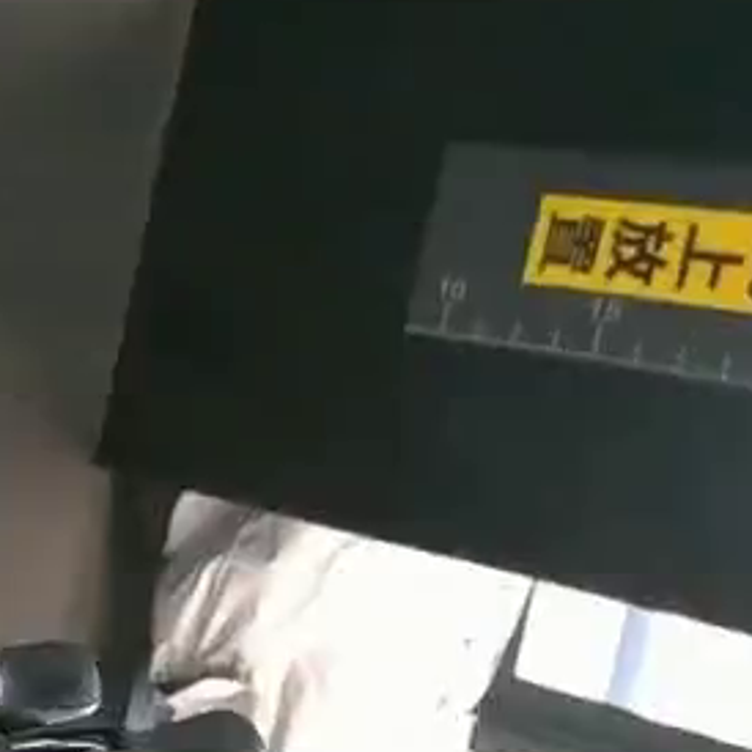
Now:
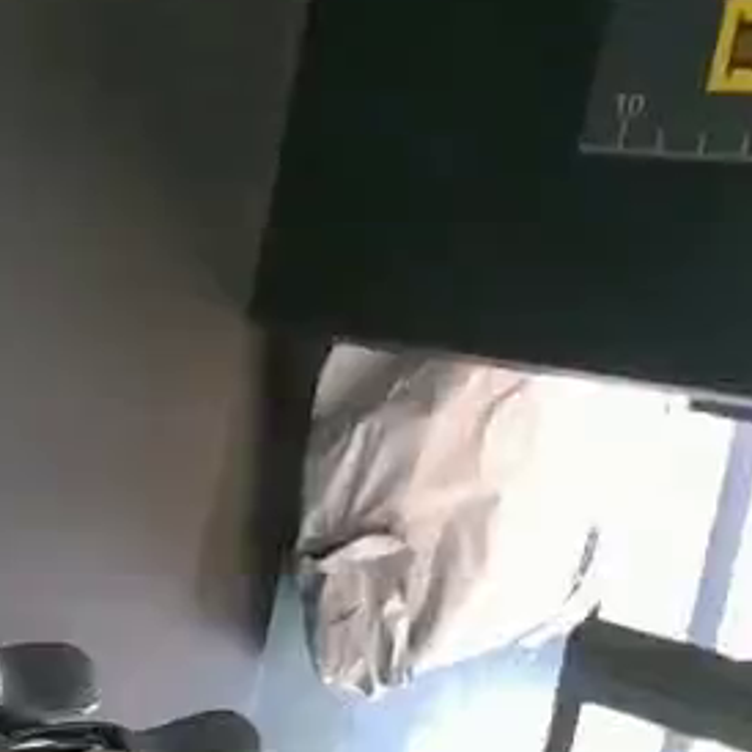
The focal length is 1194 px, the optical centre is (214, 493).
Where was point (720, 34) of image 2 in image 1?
[535, 229]
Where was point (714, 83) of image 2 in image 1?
[529, 276]
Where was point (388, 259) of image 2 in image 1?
[230, 416]
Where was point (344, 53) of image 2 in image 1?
[195, 209]
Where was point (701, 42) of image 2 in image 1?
[518, 235]
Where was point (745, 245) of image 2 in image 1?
[554, 436]
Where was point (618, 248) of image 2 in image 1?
[440, 427]
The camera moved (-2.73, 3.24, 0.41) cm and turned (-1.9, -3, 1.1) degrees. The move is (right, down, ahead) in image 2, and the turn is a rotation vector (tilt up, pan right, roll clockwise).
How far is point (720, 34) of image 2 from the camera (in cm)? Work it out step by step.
In image 1: (535, 229)
Lens distortion: small
Without the rotation = (535, 229) rotated by (1.9, 3, -1.1) degrees = (600, 176)
Shift in y = 176 - 34 = 142 px
Pixels from centre = 176 - 493 = -317 px
Depth = (focal length · move down - pixels from centre · move ahead) / shift = (1194 · 3.24 - (-317) · 0.41) / 142 = (3868.56 - (-129.97)) / 142 = 3998.53 / 142 = 28.2 cm
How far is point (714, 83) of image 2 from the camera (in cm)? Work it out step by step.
In image 1: (529, 276)
Lens distortion: small
Without the rotation = (529, 276) rotated by (1.9, 3, -1.1) degrees = (595, 224)
Shift in y = 224 - 83 = 141 px
Pixels from centre = 224 - 493 = -269 px
Depth = (focal length · move down - pixels from centre · move ahead) / shift = (1194 · 3.24 - (-269) · 0.41) / 141 = (3868.56 - (-110.29)) / 141 = 3978.85 / 141 = 28.2 cm
